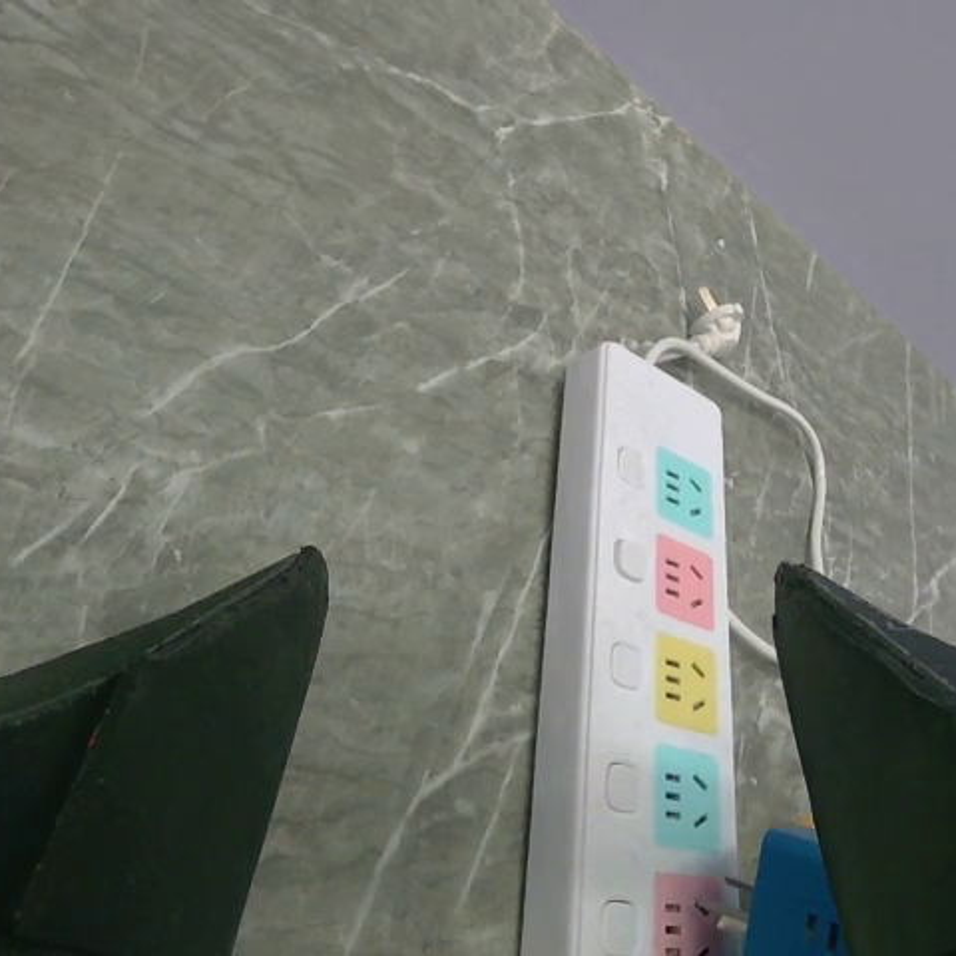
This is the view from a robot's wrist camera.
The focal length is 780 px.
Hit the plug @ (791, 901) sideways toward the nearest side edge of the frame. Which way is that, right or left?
Right
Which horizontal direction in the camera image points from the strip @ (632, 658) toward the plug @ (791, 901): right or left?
Right
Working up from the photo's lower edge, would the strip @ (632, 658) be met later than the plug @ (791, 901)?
Yes
